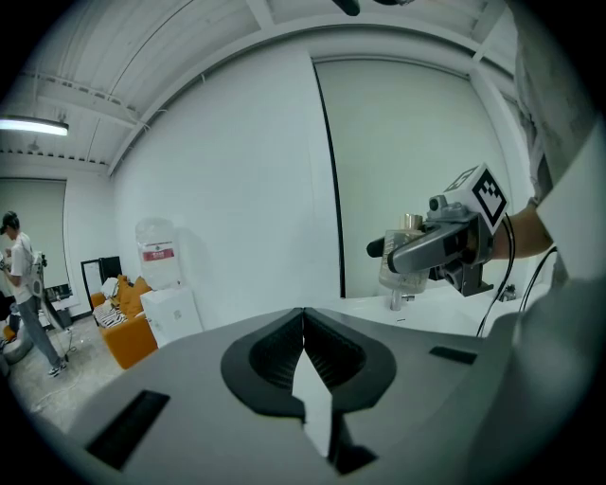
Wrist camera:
**Question:** which is deeper the surface at (211, 296) or the surface at (280, 214)
**Answer:** Looks like the surface at (211, 296).

**Question:** Give me the depth of the surface at (230, 116). Use millimeters.
**Answer:** I'd say 714 mm.

**Question:** How far does the surface at (246, 149) lie from the point of view of this shot? Use millimeters.
**Answer:** I'd estimate 699 mm.

**Question:** How far off is the surface at (398, 183) from whoever took this picture? Use millimeters.
**Answer:** 700 mm from the camera.

**Question:** Guess how far the surface at (318, 180) is from the lens. Use millimeters.
**Answer:** I'd say 629 mm.

**Question:** Find the distance between the surface at (289, 302) and the camera. Use millimeters.
**Answer:** Estimated at 705 mm.

